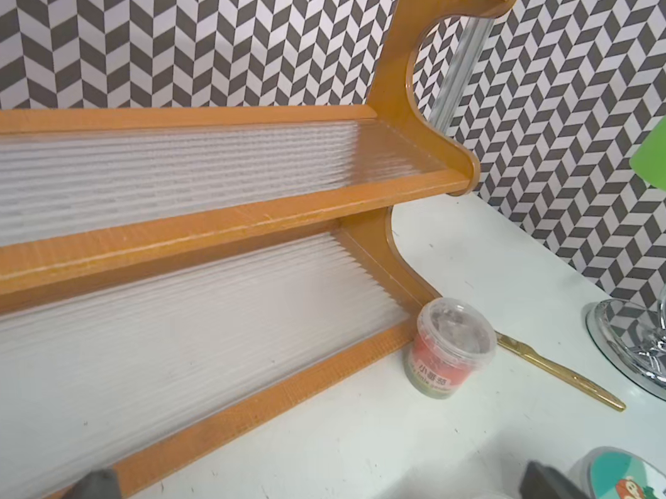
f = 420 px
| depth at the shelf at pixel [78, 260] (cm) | 18 |
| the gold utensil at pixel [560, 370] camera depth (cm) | 49 |
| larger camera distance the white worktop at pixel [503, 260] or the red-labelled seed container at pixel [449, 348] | white worktop |
